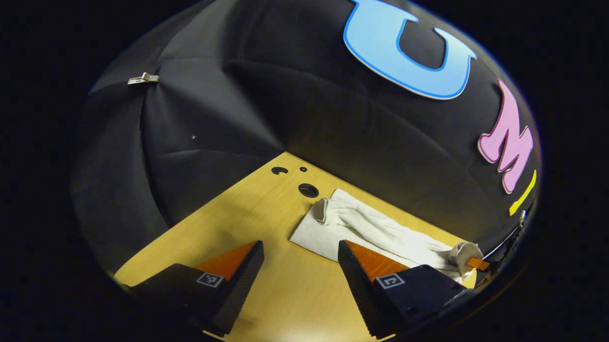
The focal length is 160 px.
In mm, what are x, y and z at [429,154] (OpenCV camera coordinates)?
(298, -47, 290)

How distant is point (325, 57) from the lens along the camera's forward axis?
0.243 metres

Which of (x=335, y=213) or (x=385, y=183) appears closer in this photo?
(x=335, y=213)

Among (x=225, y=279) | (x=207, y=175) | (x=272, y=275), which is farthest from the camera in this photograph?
(x=207, y=175)

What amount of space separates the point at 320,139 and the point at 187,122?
40.5cm

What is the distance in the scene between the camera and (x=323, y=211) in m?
0.315

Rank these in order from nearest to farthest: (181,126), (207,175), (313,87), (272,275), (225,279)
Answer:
(225,279) → (272,275) → (313,87) → (181,126) → (207,175)

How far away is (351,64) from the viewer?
236 millimetres

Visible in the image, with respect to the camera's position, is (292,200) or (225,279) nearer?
(225,279)

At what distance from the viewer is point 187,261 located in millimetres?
151

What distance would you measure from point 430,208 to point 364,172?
28.2cm

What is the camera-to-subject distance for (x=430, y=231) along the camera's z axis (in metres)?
0.398

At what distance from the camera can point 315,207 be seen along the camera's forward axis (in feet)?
1.114

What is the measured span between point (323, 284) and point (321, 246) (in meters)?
0.087

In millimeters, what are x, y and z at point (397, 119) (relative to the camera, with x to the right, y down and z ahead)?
(199, -125, 279)

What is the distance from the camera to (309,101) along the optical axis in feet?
1.093

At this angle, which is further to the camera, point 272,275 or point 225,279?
point 272,275

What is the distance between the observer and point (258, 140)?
458 mm

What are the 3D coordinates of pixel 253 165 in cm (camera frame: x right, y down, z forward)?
(-16.7, -2.2, 49.8)

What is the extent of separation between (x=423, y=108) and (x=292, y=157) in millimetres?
402

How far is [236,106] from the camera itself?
15.02 inches

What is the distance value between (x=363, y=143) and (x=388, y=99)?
0.136 m

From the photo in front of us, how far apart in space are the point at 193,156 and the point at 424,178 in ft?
2.295
